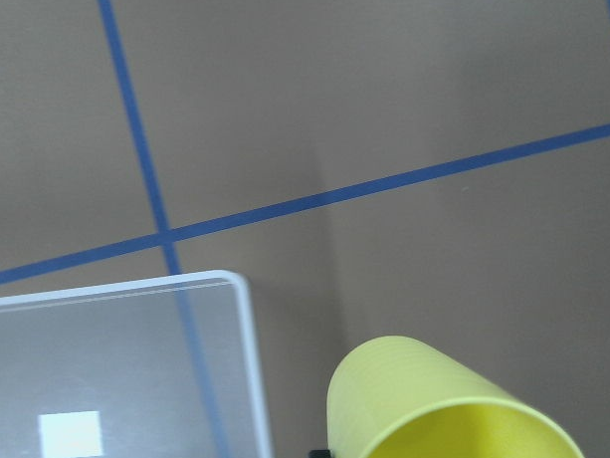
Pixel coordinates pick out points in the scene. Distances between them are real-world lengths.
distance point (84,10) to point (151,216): 17.2 cm
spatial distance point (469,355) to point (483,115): 19.1 cm
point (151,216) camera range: 36.2 cm
